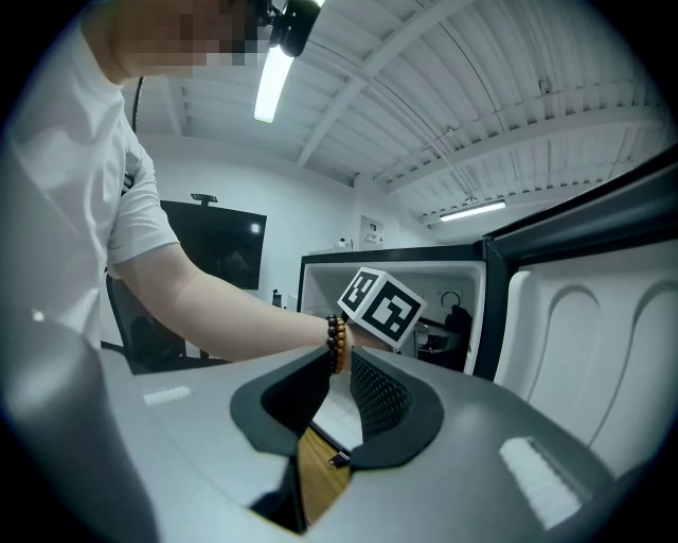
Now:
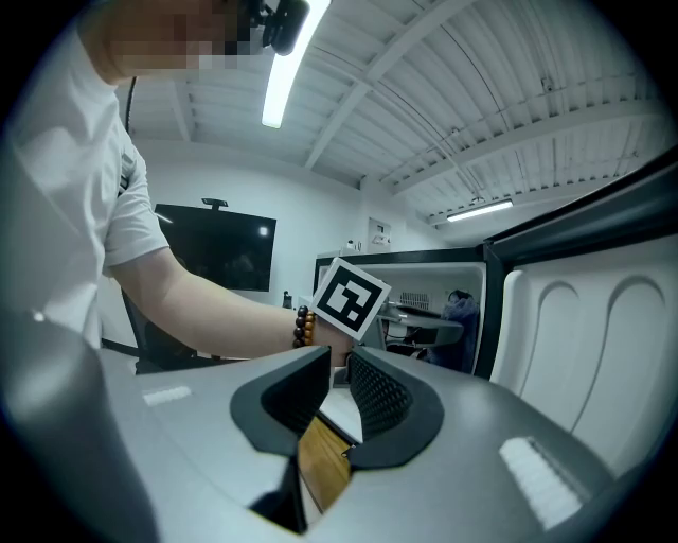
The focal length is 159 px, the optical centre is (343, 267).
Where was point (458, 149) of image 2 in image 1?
[452, 148]
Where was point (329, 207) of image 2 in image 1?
[322, 204]
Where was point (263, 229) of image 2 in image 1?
[254, 226]
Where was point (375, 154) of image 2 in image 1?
[369, 151]
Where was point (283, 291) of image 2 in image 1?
[272, 289]
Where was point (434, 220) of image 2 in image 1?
[427, 219]
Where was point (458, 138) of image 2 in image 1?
[453, 137]
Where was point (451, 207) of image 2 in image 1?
[444, 207]
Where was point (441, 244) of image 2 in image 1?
[434, 243]
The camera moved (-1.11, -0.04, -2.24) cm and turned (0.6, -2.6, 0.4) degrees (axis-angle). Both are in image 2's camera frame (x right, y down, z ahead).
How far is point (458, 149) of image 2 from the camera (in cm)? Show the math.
Same point in image 1: (452, 148)
Lens distortion: too large to triangulate
Estimated depth ≈ 150.9 cm
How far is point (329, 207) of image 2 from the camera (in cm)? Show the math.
Same point in image 1: (322, 204)
Lens distortion: small
Corrected for the turn = (322, 204) rotated by (-0.6, 2.6, -0.4) degrees = (329, 206)
Parallax in y = 206 - 207 = -1 px, too small to triangulate
Estimated depth ≈ 223.1 cm
